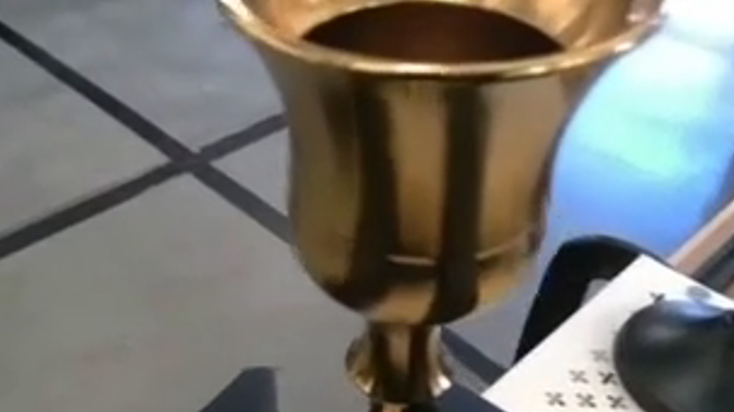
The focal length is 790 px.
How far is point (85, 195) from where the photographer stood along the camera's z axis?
2.021 m

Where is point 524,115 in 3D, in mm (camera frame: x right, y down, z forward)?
(13, -8, 71)

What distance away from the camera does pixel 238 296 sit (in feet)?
5.776

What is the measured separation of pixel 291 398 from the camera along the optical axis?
153.2 centimetres

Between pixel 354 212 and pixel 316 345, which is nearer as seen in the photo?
pixel 354 212

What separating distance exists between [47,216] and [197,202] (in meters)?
0.386

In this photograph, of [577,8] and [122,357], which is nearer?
[577,8]

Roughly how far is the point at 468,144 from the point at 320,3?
0.092ft

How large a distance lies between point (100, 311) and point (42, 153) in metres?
0.704

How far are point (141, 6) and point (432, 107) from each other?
322.7cm

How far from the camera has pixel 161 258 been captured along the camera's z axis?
1.837 metres

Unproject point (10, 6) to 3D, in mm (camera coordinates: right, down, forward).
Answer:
(-1384, -779, 2965)

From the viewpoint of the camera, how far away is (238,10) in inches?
2.89

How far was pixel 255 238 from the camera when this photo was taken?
76.30 inches

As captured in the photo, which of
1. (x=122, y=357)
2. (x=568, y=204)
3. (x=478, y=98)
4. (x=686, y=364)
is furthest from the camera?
(x=568, y=204)

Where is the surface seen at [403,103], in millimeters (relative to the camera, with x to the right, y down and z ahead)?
(3, -9, 68)

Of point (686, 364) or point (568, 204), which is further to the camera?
point (568, 204)

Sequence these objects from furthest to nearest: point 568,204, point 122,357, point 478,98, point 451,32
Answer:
point 568,204, point 122,357, point 451,32, point 478,98

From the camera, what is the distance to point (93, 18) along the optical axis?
2.947 m

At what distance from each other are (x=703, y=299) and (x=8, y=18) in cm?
304.0

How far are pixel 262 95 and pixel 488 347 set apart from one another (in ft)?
4.105

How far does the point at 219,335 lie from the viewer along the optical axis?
5.415 ft

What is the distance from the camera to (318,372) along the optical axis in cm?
159.8
